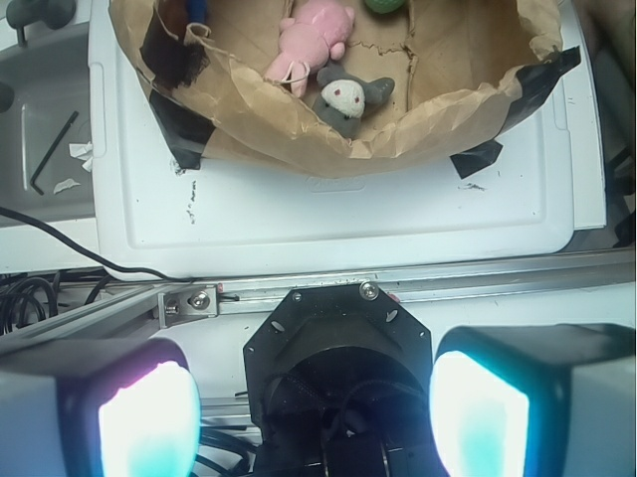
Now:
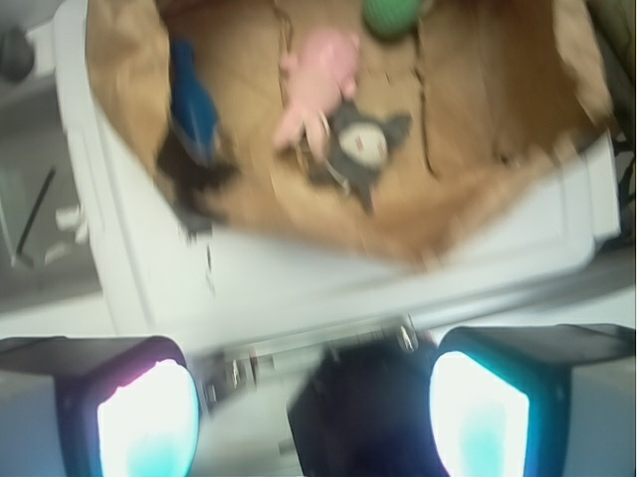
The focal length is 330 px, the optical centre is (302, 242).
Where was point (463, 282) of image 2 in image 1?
[432, 248]
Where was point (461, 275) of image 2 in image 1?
[431, 241]
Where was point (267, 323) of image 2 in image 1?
[237, 259]
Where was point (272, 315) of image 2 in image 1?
[243, 252]
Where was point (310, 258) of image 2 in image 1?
[286, 204]
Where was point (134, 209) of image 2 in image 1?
[135, 141]
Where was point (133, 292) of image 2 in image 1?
[121, 215]
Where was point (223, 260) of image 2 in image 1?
[206, 196]
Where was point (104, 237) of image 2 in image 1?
[104, 162]
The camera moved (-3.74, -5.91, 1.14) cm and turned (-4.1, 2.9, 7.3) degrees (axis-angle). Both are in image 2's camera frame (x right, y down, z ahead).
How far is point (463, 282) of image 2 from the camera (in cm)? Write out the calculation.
In image 1: (432, 248)
Lens distortion: small
With the camera's turn undone = (432, 248) rotated by (4.1, -2.9, -7.3) degrees = (412, 209)
Parallax in y = 209 − 282 = -73 px
Pixels from centre = 209 − 242 = -33 px
Depth = (focal length × move down − pixels from centre × move ahead) / parallax = (330 × (-5.91) − (-33) × 1.14) / (-73) = (-1950.3 − (-37.62)) / (-73) = -1912.68 / (-73) = 26.2 cm
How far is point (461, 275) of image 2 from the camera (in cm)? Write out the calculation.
In image 1: (431, 241)
Lens distortion: small
With the camera's turn undone = (431, 241) rotated by (4.1, -2.9, -7.3) degrees = (410, 202)
Parallax in y = 202 − 275 = -73 px
Pixels from centre = 202 − 242 = -40 px
Depth = (focal length × move down − pixels from centre × move ahead) / parallax = (330 × (-5.91) − (-40) × 1.14) / (-73) = (-1950.3 − (-45.6)) / (-73) = -1904.7 / (-73) = 26.1 cm
